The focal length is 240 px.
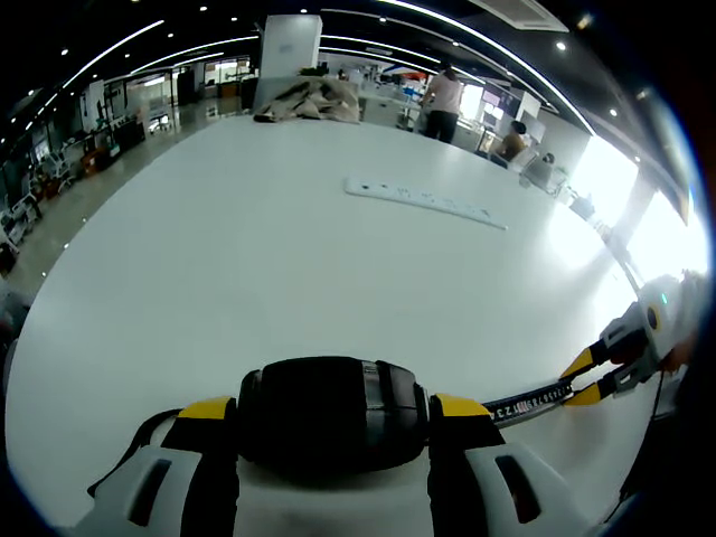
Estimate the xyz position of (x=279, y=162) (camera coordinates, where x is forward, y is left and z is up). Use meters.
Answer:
(0.365, 0.115, 0.211)

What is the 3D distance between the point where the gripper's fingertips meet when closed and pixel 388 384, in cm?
4.9

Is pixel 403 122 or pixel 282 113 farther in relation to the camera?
pixel 403 122

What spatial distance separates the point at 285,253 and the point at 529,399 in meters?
0.269

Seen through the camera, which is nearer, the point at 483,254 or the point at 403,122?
the point at 483,254

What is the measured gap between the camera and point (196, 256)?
20.4 cm

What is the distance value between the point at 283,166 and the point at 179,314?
0.299 metres

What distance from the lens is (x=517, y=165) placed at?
2149mm

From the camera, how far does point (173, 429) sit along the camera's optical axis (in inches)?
2.44

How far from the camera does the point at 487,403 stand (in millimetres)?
144

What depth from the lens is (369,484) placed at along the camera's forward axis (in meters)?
0.109

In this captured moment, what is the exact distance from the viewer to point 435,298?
218 mm

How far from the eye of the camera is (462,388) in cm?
16.0

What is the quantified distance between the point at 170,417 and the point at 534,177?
4.122m

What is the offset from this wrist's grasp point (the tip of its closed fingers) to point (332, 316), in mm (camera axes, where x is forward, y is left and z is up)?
(72, 13, 33)

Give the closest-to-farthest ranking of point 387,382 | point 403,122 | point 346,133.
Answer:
point 387,382, point 346,133, point 403,122

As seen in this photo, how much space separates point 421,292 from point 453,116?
307.1 centimetres

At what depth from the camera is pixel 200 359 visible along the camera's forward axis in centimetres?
14.4

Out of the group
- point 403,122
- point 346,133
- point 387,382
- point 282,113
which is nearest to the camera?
point 387,382

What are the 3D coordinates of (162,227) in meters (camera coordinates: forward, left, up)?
(0.223, 0.224, 0.069)

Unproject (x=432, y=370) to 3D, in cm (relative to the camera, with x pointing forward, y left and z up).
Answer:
(16.8, -6.8, -6.8)

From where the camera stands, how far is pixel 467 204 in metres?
0.385

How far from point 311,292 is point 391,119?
10.932 feet

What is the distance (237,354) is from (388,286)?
142 mm

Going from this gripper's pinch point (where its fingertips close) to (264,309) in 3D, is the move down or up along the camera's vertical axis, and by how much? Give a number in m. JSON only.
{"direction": "up", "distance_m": 0.038}

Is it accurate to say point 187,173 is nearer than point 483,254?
No

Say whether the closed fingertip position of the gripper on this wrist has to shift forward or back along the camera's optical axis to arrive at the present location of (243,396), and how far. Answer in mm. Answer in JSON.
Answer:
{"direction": "back", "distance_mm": 36}
